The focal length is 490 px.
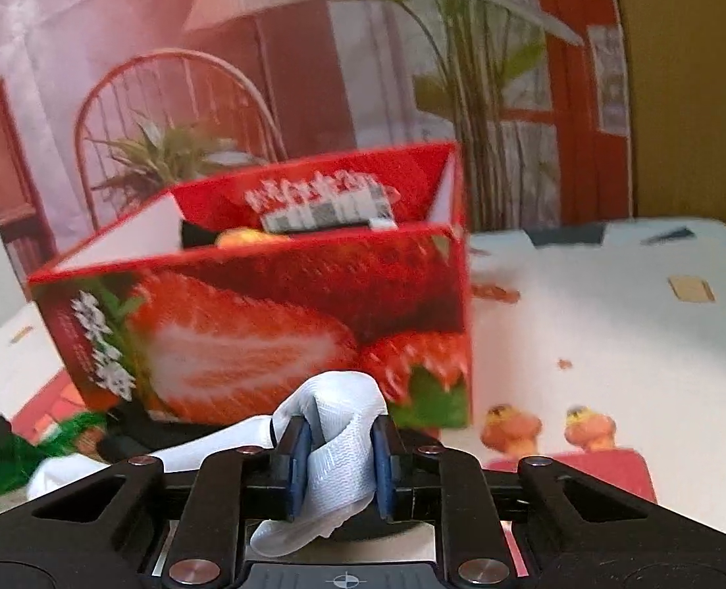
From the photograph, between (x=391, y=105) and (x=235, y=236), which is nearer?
(x=235, y=236)

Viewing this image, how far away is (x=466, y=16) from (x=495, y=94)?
0.123 meters

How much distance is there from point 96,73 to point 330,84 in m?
0.444

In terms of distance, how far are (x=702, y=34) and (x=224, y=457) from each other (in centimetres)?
73.2

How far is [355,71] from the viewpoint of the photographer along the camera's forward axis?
688mm

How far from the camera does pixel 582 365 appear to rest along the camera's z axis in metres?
0.330

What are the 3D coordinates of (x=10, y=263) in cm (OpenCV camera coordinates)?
(-87.1, -8.6, 99.7)

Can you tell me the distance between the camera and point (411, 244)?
0.810 feet

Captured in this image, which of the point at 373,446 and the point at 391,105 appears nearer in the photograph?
the point at 373,446

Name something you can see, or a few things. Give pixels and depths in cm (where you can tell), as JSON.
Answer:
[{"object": "white cloth", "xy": [336, 445]}, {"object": "strawberry box", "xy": [264, 313], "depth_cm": 28.2}]

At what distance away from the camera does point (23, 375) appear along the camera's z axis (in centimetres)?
45.7

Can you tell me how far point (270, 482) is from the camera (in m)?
0.088

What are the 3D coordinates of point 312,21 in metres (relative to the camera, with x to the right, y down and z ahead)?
(-0.072, -0.410, 0.655)

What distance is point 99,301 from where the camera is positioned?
0.987ft

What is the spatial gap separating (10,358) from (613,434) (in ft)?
2.119

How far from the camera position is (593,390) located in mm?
303

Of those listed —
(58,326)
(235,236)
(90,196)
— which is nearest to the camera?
(58,326)

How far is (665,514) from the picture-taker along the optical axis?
6.3 cm
